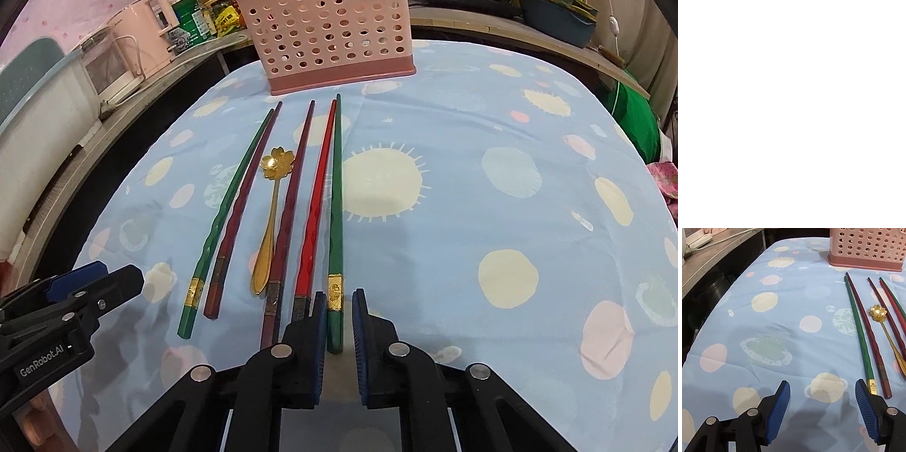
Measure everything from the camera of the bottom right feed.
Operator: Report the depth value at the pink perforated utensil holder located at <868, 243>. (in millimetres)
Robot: The depth is 237mm.
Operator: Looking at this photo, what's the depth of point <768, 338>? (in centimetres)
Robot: That's 19.7cm.
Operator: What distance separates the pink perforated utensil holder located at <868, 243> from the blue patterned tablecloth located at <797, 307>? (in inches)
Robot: About 8.2in.
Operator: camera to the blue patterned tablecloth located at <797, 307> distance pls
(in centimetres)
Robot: Approximately 22.5cm.
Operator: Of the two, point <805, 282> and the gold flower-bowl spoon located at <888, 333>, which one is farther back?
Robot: Point <805, 282>, it's more distant.
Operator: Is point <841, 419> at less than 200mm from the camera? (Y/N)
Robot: Y
